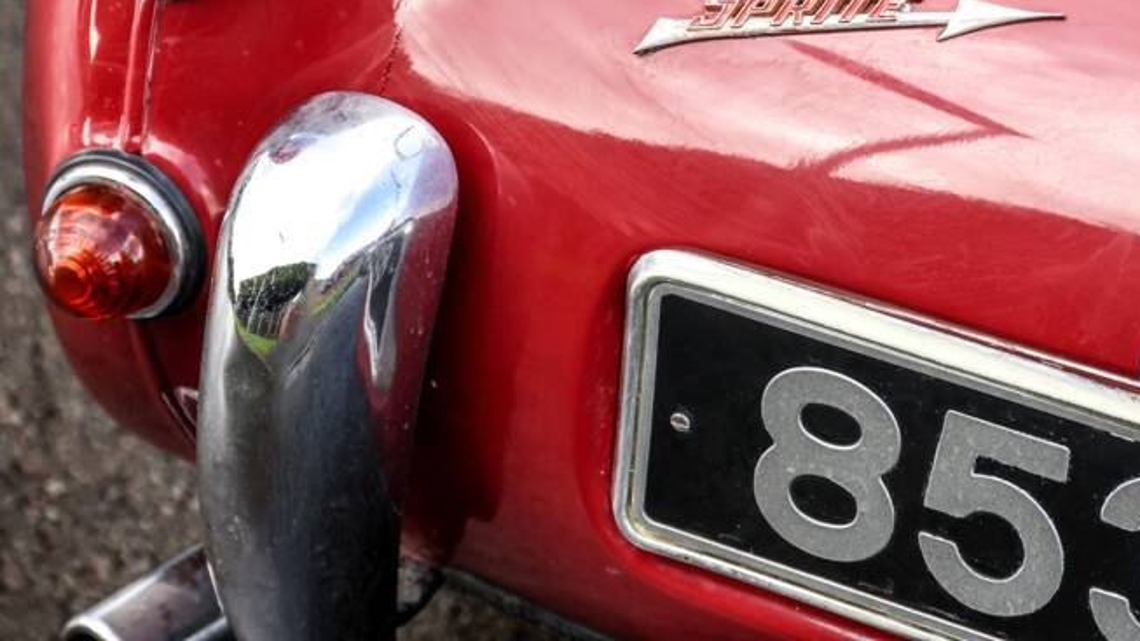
Query: I want to know how far the chrome arrow emblem at (x=823, y=16) is from point (x=460, y=358). (Unit: metres)
Result: roughly 0.23 meters
Query: How far off is the chrome arrow emblem from whoever took this picture (metres)?
Result: roughly 1.29 meters
Query: Estimate how far from the lens point (x=460, y=358) is. (Unit: metres)
Result: roughly 1.36 meters
Query: How far into the scene is point (x=336, y=58), counting from the camera (metres)?
Result: roughly 1.37 meters
Query: What is the distance between the camera and point (x=638, y=75) (metres)?
Result: roughly 1.31 meters
Query: Point (x=620, y=165) — depth (metres)?
Result: roughly 1.31 meters
